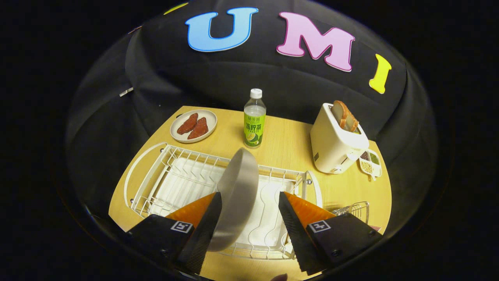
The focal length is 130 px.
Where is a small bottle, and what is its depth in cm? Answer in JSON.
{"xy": [255, 109], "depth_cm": 30.7}
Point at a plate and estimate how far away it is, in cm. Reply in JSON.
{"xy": [203, 113], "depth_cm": 51.2}
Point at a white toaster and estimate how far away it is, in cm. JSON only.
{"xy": [340, 145], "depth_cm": 25.9}
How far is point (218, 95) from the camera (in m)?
0.570
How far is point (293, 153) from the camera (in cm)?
40.5
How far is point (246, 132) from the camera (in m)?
0.368
